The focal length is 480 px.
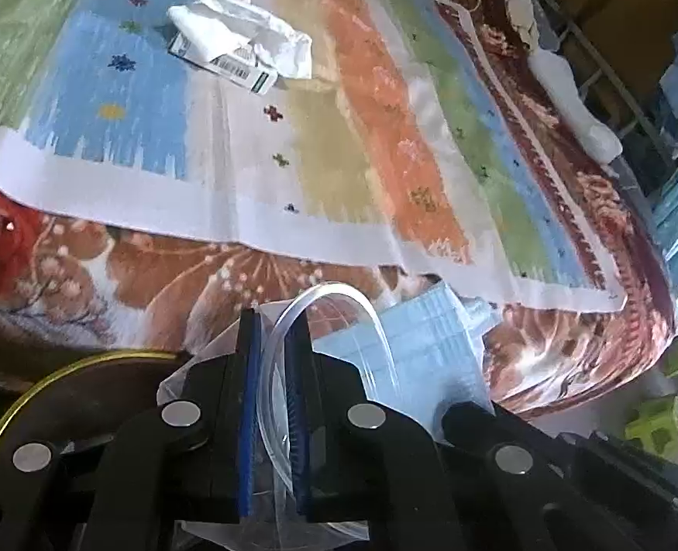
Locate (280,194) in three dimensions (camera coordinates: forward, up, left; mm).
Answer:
(359, 62, 44)

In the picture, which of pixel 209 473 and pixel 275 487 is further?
pixel 275 487

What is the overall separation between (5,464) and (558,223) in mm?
766

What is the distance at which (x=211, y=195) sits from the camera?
0.314 metres

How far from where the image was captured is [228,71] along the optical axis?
38.8 centimetres

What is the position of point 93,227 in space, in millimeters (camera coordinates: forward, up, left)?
(254, 26, 144)

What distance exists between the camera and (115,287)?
26.0 centimetres

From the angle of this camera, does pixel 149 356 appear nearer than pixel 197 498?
No

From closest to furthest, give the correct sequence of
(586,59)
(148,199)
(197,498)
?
(197,498) < (148,199) < (586,59)

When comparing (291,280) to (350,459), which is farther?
(291,280)

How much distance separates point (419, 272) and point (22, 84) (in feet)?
1.140

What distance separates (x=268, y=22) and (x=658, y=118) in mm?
1114

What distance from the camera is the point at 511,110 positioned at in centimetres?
89.6

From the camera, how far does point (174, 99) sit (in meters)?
0.339

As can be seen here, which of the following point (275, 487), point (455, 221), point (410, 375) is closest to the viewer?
point (275, 487)

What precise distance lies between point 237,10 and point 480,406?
36.3 centimetres

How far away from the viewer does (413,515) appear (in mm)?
64

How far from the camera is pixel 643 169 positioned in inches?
40.42

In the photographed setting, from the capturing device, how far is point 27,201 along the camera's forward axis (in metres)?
0.229

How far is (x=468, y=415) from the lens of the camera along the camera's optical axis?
0.184 metres

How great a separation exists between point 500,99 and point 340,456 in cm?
96.5

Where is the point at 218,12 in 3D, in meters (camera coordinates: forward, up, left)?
(0.364, 0.231, 0.102)

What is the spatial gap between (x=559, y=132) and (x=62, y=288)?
1.080 meters
